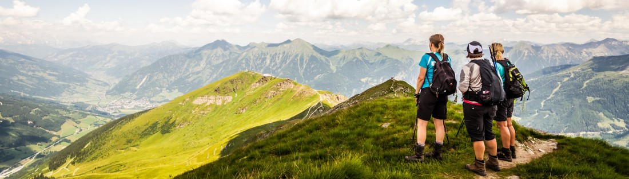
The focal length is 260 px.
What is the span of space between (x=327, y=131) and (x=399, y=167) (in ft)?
18.5

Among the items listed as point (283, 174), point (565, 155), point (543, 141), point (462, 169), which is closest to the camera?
point (283, 174)

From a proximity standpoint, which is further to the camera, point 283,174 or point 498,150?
point 498,150

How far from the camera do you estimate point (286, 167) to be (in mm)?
6434

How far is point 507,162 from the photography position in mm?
8430

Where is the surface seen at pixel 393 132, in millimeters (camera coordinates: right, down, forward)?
(3253, 1750, 10648)

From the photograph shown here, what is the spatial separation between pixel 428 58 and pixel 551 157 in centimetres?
508

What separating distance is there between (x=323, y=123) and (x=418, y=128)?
6370 mm

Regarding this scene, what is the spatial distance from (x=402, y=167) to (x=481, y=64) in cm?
379

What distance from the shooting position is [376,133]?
10273 mm

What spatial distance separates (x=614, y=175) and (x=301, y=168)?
7.88 metres

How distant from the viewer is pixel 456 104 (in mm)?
16906

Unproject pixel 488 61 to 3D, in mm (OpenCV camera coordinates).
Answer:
(5153, -821, 7672)

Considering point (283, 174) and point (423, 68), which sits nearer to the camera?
point (283, 174)

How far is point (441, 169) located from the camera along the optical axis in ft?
22.4

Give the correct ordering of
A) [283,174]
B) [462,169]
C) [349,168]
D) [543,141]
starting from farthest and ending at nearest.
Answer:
1. [543,141]
2. [462,169]
3. [283,174]
4. [349,168]

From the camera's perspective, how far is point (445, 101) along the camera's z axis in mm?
8008

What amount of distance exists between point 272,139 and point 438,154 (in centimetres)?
820

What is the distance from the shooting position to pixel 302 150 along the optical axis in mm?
9633

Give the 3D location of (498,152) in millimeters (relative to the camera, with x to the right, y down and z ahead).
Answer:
(6236, 2137, 8766)

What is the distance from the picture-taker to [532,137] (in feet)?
37.2

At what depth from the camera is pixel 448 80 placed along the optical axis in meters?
7.60

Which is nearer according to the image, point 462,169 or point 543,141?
point 462,169
